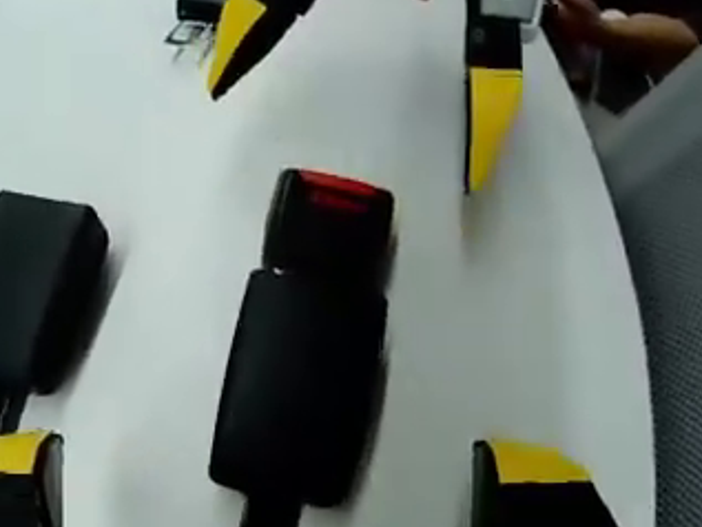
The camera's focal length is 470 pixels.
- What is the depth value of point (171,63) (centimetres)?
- 25.0 centimetres
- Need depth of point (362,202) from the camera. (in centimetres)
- 18.1 centimetres
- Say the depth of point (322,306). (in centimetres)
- 15.3 centimetres
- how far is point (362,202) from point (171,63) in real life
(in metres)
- 0.163 metres
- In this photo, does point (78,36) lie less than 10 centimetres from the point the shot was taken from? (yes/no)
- No
